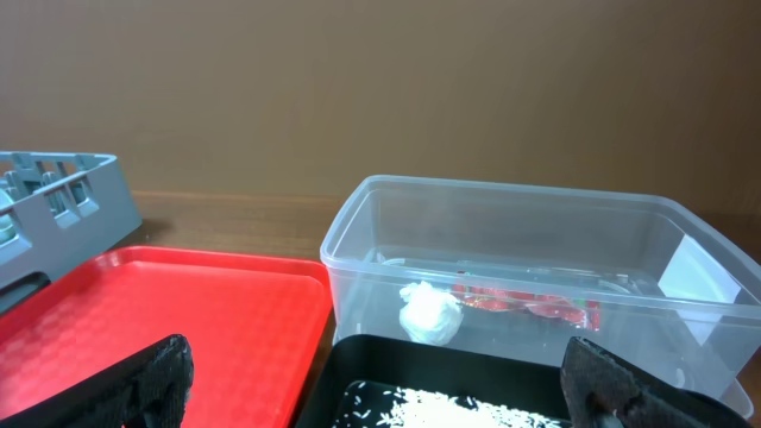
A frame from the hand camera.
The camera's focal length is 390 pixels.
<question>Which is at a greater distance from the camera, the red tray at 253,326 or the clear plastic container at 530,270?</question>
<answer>The clear plastic container.</answer>
